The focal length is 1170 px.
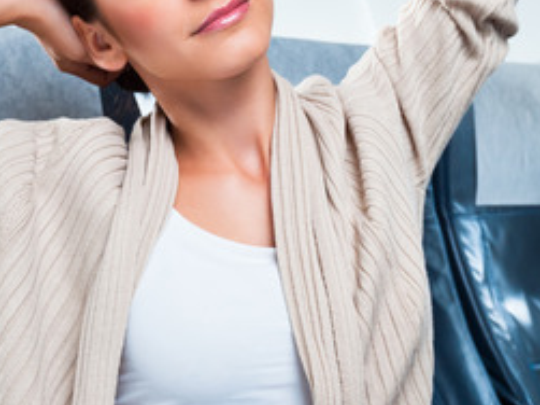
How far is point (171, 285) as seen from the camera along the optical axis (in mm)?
1336

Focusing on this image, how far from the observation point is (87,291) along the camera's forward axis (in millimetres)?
1328

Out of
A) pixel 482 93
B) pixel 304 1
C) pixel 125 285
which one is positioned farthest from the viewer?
pixel 304 1

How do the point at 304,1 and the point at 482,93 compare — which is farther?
the point at 304,1

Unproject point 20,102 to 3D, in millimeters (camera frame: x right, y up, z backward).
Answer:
(-351, 142, -1687)

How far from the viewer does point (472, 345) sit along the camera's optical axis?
7.55 ft

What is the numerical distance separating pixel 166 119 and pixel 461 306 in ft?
4.02

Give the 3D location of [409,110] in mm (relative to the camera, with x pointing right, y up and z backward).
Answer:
(186, 122, -1549)

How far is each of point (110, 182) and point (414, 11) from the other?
19.3 inches

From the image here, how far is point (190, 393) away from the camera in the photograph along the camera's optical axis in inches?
52.3

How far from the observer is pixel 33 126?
4.75 feet

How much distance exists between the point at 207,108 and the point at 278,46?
774mm

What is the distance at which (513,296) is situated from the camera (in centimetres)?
267

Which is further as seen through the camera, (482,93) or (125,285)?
(482,93)

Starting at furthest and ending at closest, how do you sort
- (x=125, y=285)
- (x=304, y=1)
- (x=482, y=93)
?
1. (x=304, y=1)
2. (x=482, y=93)
3. (x=125, y=285)

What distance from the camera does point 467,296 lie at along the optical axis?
2.51m

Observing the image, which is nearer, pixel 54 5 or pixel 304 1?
pixel 54 5

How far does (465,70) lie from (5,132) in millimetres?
605

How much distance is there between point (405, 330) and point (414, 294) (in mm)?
52

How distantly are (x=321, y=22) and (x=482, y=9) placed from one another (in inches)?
109

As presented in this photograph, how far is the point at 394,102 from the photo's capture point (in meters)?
1.55

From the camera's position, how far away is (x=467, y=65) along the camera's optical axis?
1.57 metres

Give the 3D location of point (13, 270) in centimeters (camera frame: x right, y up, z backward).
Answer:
(-28, -7, -132)
